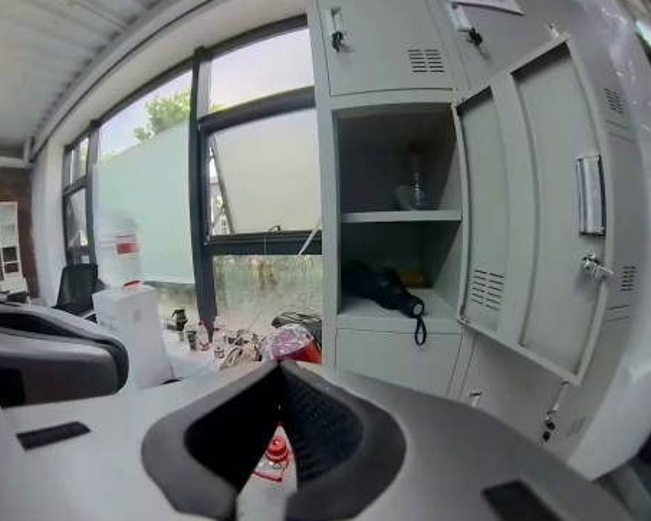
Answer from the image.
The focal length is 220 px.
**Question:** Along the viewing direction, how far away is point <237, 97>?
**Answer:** 45.2 inches

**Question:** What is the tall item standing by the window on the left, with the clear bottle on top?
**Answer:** It looks like a white water dispenser with a large water bottle on it.

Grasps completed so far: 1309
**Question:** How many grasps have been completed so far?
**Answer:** 1309 grasps

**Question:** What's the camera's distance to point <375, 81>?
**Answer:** 14.4 inches

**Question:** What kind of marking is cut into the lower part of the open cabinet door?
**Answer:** It has a group of short horizontal vent slots.

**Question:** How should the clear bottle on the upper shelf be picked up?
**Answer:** Grip it gently around its body and lift it straight up so it doesn't tip or hit the shelf above.

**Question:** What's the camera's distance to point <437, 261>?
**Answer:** 23.6 inches

